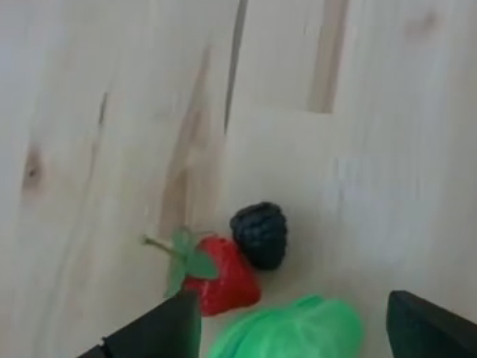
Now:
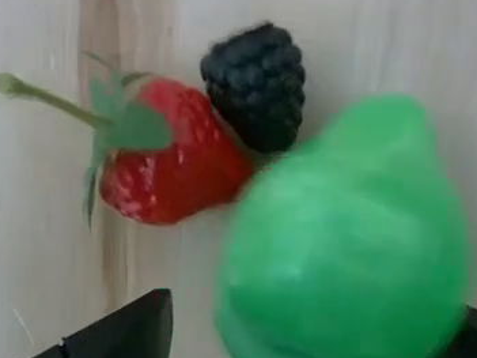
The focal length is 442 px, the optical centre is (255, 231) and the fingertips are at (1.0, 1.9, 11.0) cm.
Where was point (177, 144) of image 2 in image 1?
[220, 277]
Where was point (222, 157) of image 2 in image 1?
[243, 283]
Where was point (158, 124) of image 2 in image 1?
[211, 265]
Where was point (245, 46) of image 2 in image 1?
[253, 217]
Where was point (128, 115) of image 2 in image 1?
[195, 256]
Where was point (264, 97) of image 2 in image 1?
[262, 243]
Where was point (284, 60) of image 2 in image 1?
[275, 224]
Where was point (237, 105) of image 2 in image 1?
[248, 246]
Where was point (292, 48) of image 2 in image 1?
[280, 216]
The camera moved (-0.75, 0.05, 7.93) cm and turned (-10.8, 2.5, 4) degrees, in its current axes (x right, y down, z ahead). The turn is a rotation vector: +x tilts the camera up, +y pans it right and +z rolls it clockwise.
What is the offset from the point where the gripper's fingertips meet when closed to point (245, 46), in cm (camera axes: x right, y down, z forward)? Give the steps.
In image 1: (253, 217)
Lens distortion: small
Without the rotation = (253, 217) rotated by (10.8, -2.5, -4) degrees = (229, 133)
Shift in y = 133 - 46 = 87 px
Pixels from centre = 133 - 231 = -98 px
Depth = (focal length * move down - pixels from centre * move ahead) / shift = (442 * 0.05 - (-98) * 7.93) / 87 = (22.1 - (-777.14)) / 87 = 799.24 / 87 = 9.2 cm
Right of the camera = (x - centre x) * depth / focal length = (245 - 255) * 9.2 / 442 = -0.2 cm
Down from the camera = (y - centre y) * depth / focal length = (46 - 231) * 9.2 / 442 = -3.9 cm
From the fingertips = (right, down, depth) - fingertips = (-0.2, -3.9, 9.2) - (1.0, 1.9, 11.0) = (-1.2, -5.8, -1.8) cm
Between the fingers? no
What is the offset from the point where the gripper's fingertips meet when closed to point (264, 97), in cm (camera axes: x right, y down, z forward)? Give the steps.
In image 1: (262, 243)
Lens distortion: small
Without the rotation = (262, 243) rotated by (10.8, -2.5, -4) degrees = (241, 159)
Shift in y = 159 - 97 = 62 px
Pixels from centre = 159 - 231 = -72 px
Depth = (focal length * move down - pixels from centre * move ahead) / shift = (442 * 0.05 - (-72) * 7.93) / 62 = (22.1 - (-570.96)) / 62 = 593.06 / 62 = 9.6 cm
Right of the camera = (x - centre x) * depth / focal length = (264 - 255) * 9.6 / 442 = 0.2 cm
Down from the camera = (y - centre y) * depth / focal length = (97 - 231) * 9.6 / 442 = -2.9 cm
From the fingertips = (right, down, depth) - fingertips = (0.2, -2.9, 9.6) - (1.0, 1.9, 11.0) = (-0.8, -4.8, -1.4) cm
Between the fingers? no
